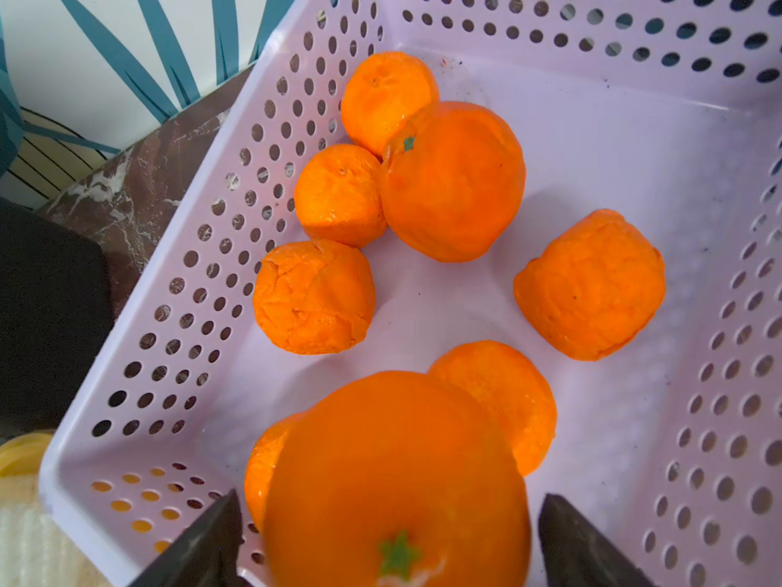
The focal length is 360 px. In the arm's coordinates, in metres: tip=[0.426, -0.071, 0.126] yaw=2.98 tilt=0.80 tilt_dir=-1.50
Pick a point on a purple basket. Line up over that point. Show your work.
Purple basket: at (765, 328)
Where the gripper would land: (389, 513)
Error right in the image ≈ 0.135 m
Error up in the image ≈ 0.055 m
Image right, in the arm's axes = (cos(yaw), sin(yaw)) = (cos(2.98), sin(2.98)) = (-0.987, 0.161)
Image up, in the arm's axes = (-sin(yaw), cos(yaw)) = (-0.161, -0.987)
Move = error right × image right + error up × image up = 0.135 × (-0.987, 0.161) + 0.055 × (-0.161, -0.987) = (-0.142, -0.033) m
Goal = tip + move = (0.426, -0.071) + (-0.142, -0.033) = (0.284, -0.104) m
Length of the move = √((-0.142)² + (-0.033)²) = 0.146 m
Lined up before moving (within 0.02 m)? 0.146 ≥ 0.02, so no
